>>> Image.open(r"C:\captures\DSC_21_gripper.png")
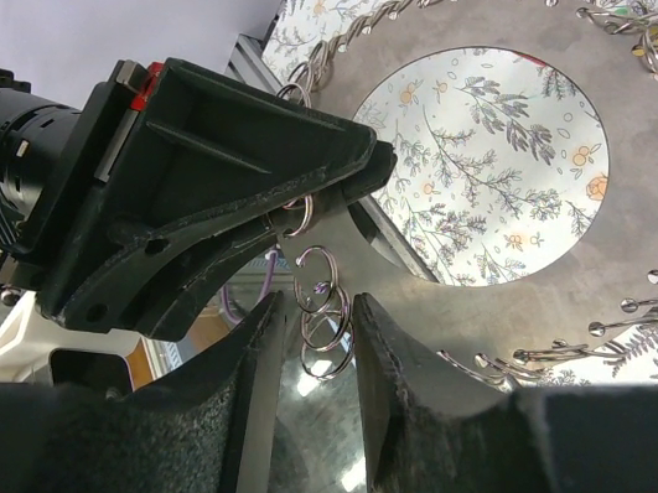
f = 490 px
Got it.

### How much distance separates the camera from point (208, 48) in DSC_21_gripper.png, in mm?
~691 millimetres

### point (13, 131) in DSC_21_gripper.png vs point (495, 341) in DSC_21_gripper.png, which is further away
point (13, 131) in DSC_21_gripper.png

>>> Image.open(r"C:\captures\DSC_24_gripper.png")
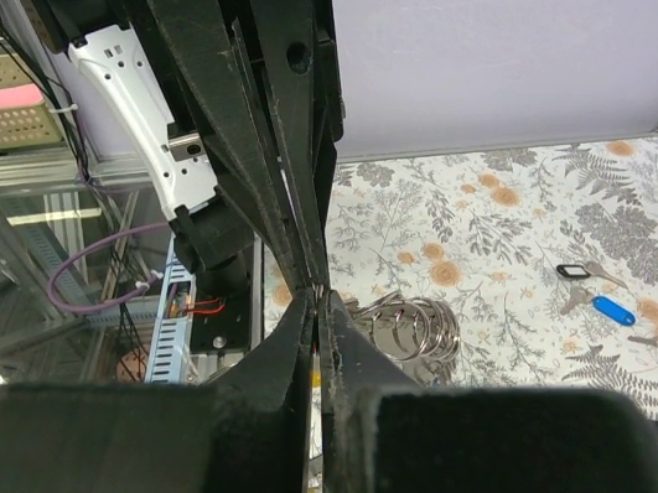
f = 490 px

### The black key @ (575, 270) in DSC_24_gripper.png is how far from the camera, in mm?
~616 millimetres

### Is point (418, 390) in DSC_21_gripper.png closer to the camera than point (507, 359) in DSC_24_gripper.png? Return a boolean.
true

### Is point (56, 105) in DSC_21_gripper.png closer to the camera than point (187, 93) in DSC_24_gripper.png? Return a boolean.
false

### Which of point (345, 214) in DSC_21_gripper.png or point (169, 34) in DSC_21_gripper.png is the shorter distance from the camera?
point (345, 214) in DSC_21_gripper.png

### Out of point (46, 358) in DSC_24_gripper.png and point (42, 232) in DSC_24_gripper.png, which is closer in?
point (46, 358) in DSC_24_gripper.png

